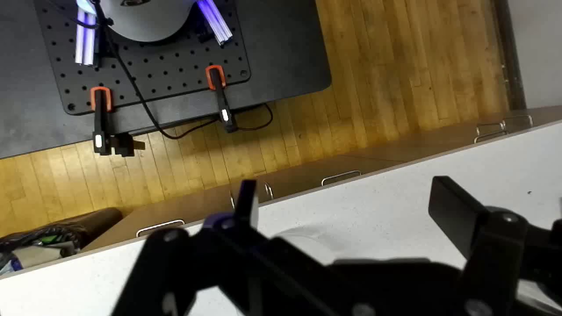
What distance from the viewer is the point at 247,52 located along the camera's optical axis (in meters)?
0.527

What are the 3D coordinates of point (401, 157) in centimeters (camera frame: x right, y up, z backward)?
(29.9, 0.3, -81.3)

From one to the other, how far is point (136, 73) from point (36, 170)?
1107mm

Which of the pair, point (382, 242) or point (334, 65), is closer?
point (382, 242)

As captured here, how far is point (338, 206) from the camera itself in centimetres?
66.1

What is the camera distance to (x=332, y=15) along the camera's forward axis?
1444 millimetres

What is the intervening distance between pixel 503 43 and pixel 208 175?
156.3 centimetres

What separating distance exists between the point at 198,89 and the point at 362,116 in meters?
1.106

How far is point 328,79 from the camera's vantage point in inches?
22.04

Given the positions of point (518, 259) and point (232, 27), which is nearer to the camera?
point (518, 259)

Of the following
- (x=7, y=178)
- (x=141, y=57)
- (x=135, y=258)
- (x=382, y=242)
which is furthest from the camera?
(x=7, y=178)

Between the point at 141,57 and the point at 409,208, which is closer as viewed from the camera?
the point at 141,57

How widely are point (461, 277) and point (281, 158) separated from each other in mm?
1363

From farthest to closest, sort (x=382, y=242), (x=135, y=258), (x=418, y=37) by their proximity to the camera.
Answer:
(x=418, y=37)
(x=382, y=242)
(x=135, y=258)

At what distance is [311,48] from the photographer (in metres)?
0.549

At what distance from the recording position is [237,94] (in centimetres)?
52.8

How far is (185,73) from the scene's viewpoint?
0.507 meters

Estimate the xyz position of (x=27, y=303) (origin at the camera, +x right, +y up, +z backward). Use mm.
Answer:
(-441, -250, -555)

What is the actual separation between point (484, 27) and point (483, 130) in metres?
0.838

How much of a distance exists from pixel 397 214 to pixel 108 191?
1.163 meters

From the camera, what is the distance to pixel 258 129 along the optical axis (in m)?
1.420

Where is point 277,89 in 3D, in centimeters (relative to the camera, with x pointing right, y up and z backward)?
(-1.1, 11.7, -54.1)

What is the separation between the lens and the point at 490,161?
2.295 ft
